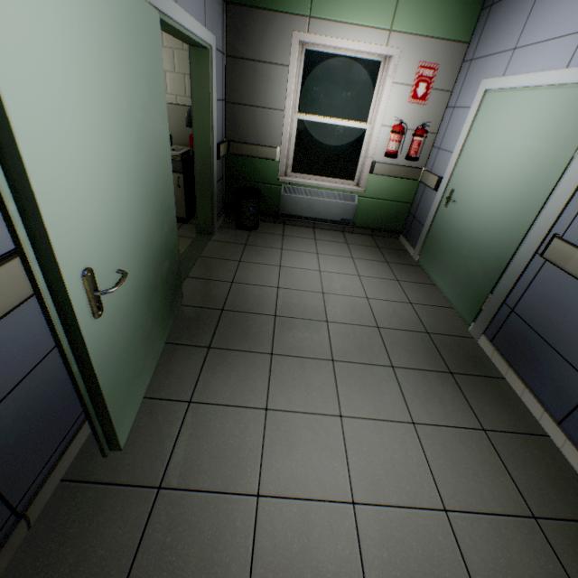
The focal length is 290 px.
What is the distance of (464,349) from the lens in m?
2.68

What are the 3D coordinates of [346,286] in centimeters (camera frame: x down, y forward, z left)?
(-3, 338, -67)

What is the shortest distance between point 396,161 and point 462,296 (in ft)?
7.63

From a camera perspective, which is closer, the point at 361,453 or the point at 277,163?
the point at 361,453

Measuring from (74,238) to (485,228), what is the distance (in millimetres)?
3335

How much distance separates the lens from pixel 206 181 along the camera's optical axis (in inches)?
144

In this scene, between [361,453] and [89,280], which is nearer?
[89,280]

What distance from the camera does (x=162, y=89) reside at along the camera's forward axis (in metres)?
1.80

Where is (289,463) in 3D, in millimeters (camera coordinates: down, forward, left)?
(992, 1641, -3)

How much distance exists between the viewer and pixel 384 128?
4078 millimetres

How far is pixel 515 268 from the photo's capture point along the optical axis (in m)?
2.46

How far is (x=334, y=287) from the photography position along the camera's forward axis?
3328mm

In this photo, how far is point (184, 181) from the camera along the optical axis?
3.97 metres

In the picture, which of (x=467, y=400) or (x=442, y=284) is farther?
(x=442, y=284)

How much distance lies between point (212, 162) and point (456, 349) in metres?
3.41

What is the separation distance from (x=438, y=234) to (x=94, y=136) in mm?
3758

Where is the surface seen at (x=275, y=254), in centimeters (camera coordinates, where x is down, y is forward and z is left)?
(-46, 386, 17)

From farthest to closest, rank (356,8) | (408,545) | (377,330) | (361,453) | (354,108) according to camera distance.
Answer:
(354,108) → (356,8) → (377,330) → (361,453) → (408,545)

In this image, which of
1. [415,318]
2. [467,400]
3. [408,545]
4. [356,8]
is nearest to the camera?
[408,545]

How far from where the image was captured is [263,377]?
212cm

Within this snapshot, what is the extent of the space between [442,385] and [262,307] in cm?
167

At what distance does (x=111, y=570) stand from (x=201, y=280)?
229cm

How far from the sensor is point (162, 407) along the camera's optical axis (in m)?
1.83
